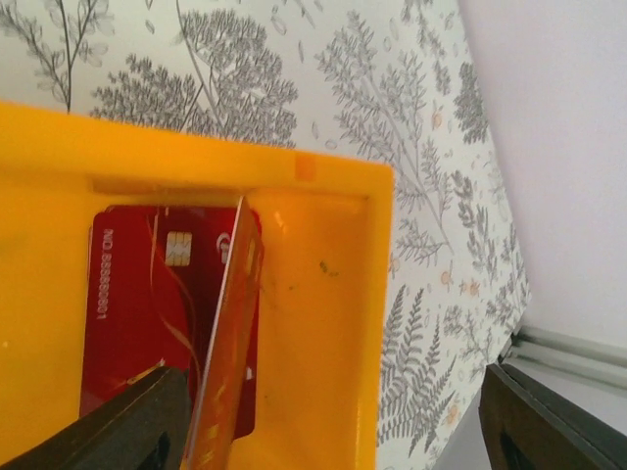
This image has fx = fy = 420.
Q1. distance from camera to pixel <528, 41>?
A1. About 0.263m

Q2. Work out how far pixel <502, 385> is from pixel <320, 74>.
A2. About 0.166m

Q3. Which is the closer of the two, pixel <320, 74> or pixel <574, 396>?
A3. Pixel <320, 74>

Q4. What's the distance from my viewpoint to pixel <169, 81>?
A4. About 0.160m

Q5. which is nearer, pixel <502, 385> or pixel <16, 76>
A5. Pixel <502, 385>

